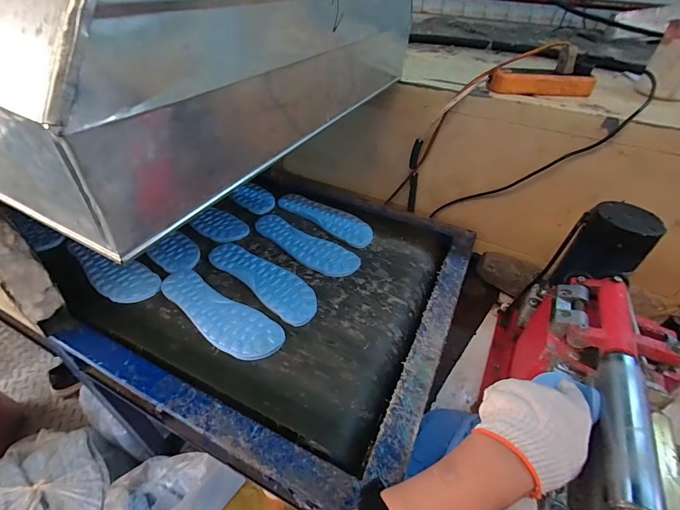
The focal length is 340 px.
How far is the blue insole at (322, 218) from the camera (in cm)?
77.7
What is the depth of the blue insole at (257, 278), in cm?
62.9
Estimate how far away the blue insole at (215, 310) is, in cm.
56.2
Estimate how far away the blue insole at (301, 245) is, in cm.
70.6
